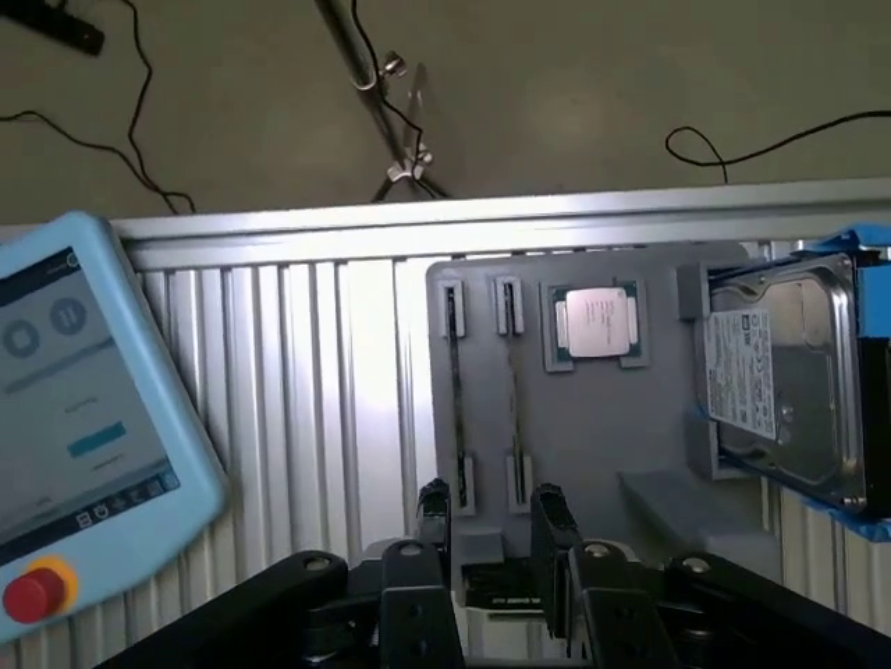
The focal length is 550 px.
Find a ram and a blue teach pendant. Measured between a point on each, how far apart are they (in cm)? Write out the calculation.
Ram: at (514, 404), depth ~ 34.7 cm
Blue teach pendant: at (84, 420), depth ~ 34.1 cm
Difference across the image ~ 27.0 cm
Depth difference = 34.7 - 34.1 = 0.6 cm
Distance = sqrt(difference across the image**2 + depth difference**2) = sqrt(27.0**2 + 0.6**2) = 27.0 cm
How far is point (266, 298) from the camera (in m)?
0.37
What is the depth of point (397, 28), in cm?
122.3
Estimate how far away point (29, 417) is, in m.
0.34
